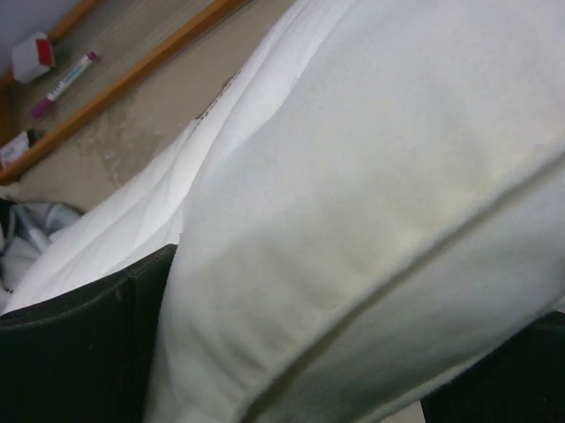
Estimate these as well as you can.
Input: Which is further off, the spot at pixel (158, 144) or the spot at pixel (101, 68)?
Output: the spot at pixel (101, 68)
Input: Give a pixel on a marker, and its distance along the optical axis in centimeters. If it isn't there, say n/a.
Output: (62, 83), 49 cm
